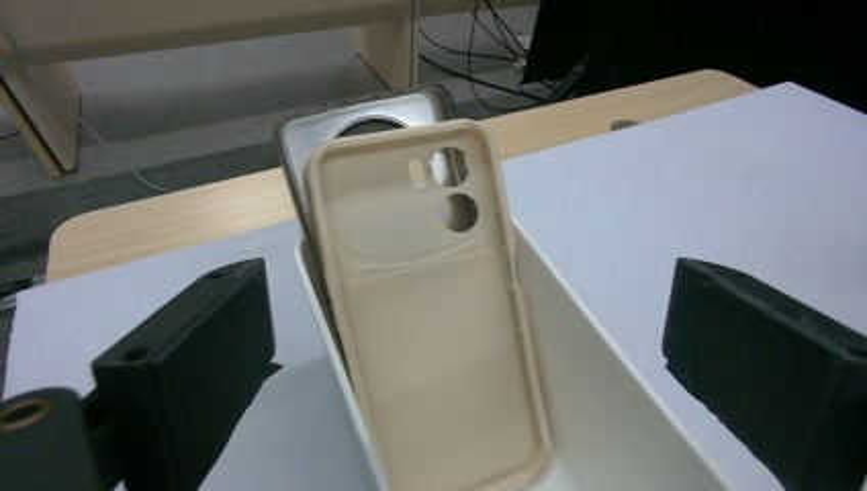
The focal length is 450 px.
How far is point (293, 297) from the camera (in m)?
0.285
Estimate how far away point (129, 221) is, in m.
0.355
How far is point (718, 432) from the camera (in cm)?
23.6
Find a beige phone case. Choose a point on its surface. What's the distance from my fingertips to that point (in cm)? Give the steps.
Where the fingertips would meet: at (470, 275), depth: about 11.4 cm
Beige phone case: at (409, 209), depth: about 19.5 cm
Forward = object depth - fingertip depth = 19.5 - 11.4 = 8.1 cm
Right of the fingertips: about -2.0 cm
Down from the fingertips: about -2.3 cm
Total distance = sqrt(forward^2 + right^2 + down^2) = sqrt(8.1^2 + (-2.0)^2 + (-2.3)^2) = 8.7 cm
